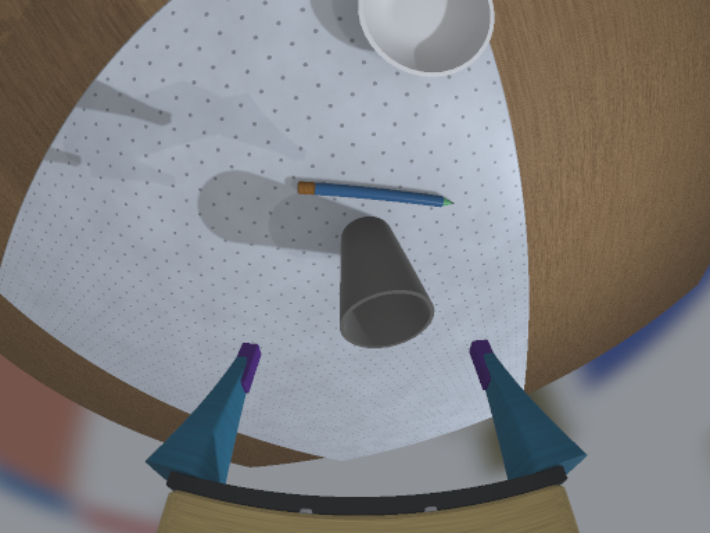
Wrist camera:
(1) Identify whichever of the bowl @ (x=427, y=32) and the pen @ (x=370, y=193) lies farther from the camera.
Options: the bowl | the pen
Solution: the pen
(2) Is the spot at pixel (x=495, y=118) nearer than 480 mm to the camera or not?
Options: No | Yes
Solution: Yes
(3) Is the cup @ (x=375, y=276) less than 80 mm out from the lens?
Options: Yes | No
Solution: No
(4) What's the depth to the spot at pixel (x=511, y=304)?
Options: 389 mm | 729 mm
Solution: 389 mm
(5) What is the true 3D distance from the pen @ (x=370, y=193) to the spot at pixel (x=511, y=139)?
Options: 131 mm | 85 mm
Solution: 131 mm
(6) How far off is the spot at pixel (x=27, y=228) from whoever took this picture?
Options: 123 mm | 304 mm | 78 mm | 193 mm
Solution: 193 mm
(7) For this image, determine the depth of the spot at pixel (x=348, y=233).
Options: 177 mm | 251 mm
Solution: 251 mm
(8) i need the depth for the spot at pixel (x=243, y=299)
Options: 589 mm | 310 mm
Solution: 310 mm
